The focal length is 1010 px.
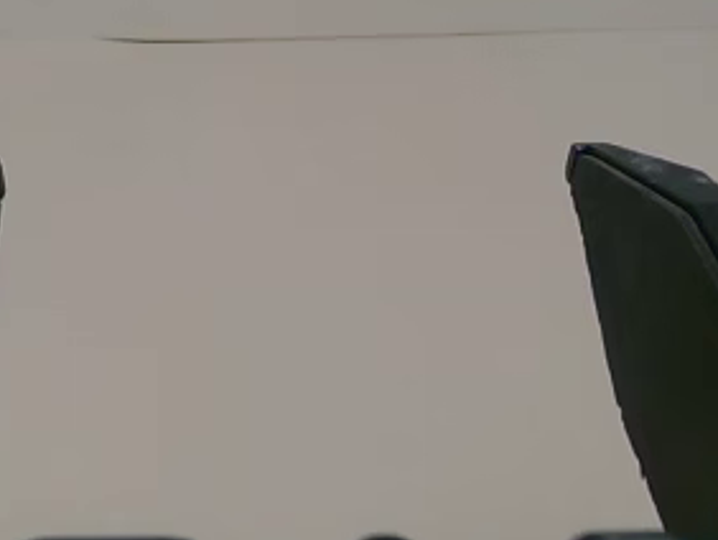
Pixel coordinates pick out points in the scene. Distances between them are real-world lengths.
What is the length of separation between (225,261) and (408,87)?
137mm

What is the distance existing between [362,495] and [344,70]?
0.228 meters

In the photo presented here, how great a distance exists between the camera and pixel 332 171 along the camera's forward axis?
1.143ft

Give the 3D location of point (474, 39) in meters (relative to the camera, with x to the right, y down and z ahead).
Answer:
(0.050, -0.102, 0.444)

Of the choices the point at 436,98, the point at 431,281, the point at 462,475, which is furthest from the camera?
the point at 436,98

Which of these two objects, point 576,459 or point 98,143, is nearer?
point 576,459

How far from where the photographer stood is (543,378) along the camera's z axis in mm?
266

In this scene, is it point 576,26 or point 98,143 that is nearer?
point 98,143

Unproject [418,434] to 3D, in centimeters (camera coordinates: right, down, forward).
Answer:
(1.3, 3.8, 24.8)

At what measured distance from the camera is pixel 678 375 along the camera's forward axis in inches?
4.09

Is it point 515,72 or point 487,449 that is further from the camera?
point 515,72

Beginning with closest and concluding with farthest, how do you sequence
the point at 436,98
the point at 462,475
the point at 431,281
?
the point at 462,475, the point at 431,281, the point at 436,98

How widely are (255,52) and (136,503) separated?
25.2 cm

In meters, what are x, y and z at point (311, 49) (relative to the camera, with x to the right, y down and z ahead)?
(-0.021, -0.097, 0.433)

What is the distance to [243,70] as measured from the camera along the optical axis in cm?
41.5

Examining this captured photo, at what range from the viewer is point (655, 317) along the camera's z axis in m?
0.109

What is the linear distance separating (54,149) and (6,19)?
0.474 ft

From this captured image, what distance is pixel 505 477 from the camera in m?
0.237

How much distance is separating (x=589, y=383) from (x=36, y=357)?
0.141 m

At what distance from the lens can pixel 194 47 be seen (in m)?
0.434

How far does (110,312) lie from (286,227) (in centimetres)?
6.6

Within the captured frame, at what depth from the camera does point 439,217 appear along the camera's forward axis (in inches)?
12.82

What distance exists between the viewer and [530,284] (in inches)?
11.72
